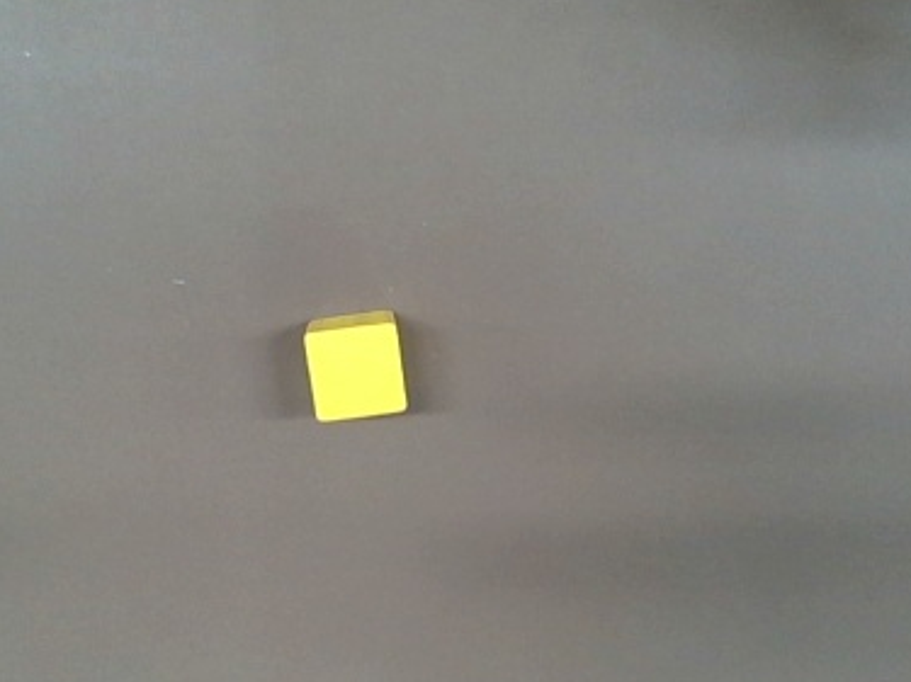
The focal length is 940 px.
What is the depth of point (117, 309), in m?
0.543
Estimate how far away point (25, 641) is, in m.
0.604
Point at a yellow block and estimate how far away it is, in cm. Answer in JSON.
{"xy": [353, 353], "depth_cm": 49.9}
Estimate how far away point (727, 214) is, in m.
0.523
